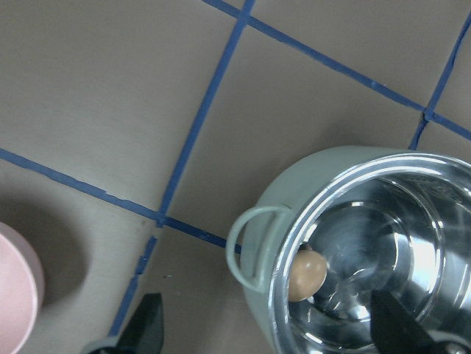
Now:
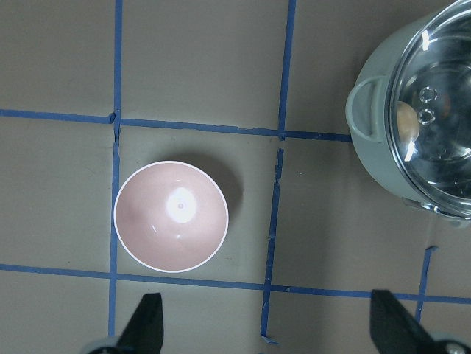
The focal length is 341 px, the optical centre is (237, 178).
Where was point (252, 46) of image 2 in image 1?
[157, 99]
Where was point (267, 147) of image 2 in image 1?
[136, 230]
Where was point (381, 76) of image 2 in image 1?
[286, 209]
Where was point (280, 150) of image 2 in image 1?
[152, 238]
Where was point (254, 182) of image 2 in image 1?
[104, 269]
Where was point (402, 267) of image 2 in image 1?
out of view
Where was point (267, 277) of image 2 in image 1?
out of view
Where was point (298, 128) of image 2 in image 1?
[183, 218]
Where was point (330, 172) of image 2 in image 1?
[207, 284]
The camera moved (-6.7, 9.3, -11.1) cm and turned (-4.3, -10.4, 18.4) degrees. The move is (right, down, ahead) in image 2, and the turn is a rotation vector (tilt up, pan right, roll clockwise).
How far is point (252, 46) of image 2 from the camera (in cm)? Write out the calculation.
Match in image 1: (157, 99)
Lens distortion: small
Without the rotation = (157, 99) rotated by (4.3, 10.4, -18.4) degrees = (194, 94)
Parallax in x = 194 - 252 = -58 px
Pixels from centre = 194 - 237 = -43 px
Depth = (focal length × move right - pixels from centre × move ahead) / parallax = (341 × (-6.7) - (-43) × (-11.1)) / (-58) = (-2284.7 - 477.3) / (-58) = -2762 / (-58) = 47.6 cm
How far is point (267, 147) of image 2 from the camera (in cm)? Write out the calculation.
Match in image 1: (136, 230)
Lens distortion: small
Without the rotation = (136, 230) rotated by (4.3, 10.4, -18.4) degrees = (217, 221)
Parallax in y = 221 - 147 = 74 px
Pixels from centre = 221 - 178 = 43 px
Depth = (focal length × move down - pixels from centre × move ahead) / parallax = (341 × 9.3 - 43 × (-11.1)) / 74 = (3171.3 - (-477.3)) / 74 = 3648.6 / 74 = 49.3 cm
